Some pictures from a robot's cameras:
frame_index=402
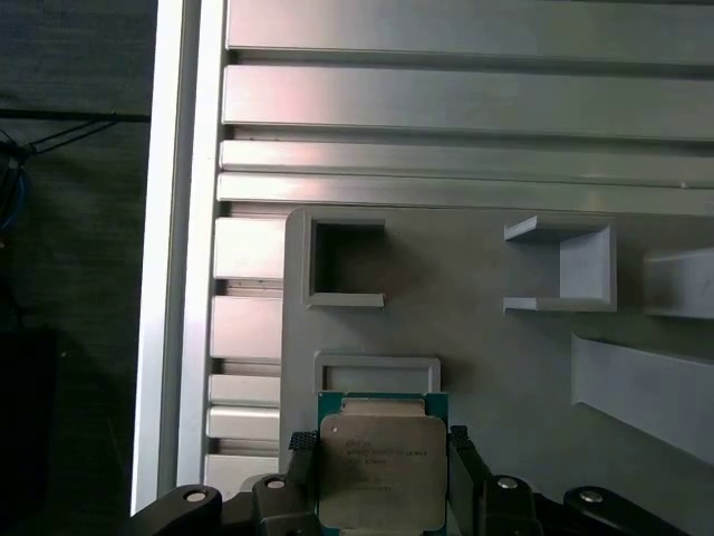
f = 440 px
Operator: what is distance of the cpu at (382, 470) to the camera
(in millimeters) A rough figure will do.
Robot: 146 millimeters
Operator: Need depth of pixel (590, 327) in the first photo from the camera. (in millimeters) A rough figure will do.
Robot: 215 millimeters
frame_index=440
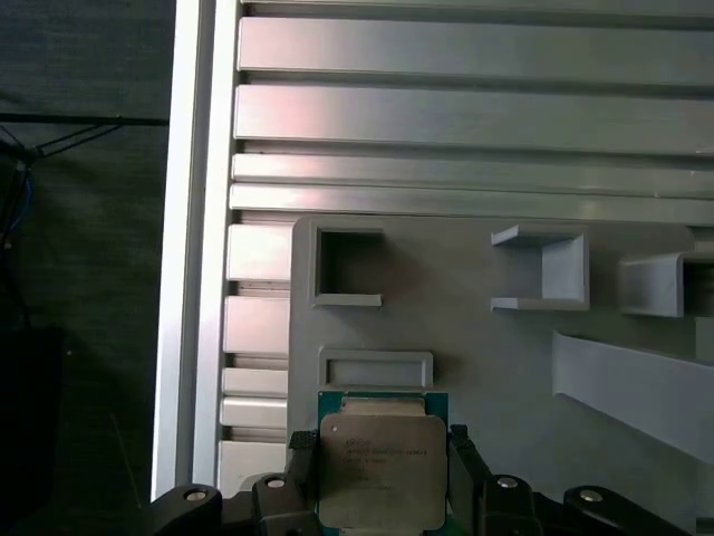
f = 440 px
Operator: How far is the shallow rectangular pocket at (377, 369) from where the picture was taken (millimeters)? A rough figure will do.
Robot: 227 millimeters
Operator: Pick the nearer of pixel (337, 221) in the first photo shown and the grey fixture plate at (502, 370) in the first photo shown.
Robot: pixel (337, 221) in the first photo shown
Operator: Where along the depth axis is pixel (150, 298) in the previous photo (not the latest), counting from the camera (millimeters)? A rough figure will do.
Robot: 225 millimeters
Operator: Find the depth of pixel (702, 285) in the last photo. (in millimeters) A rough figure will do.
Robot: 212 millimeters
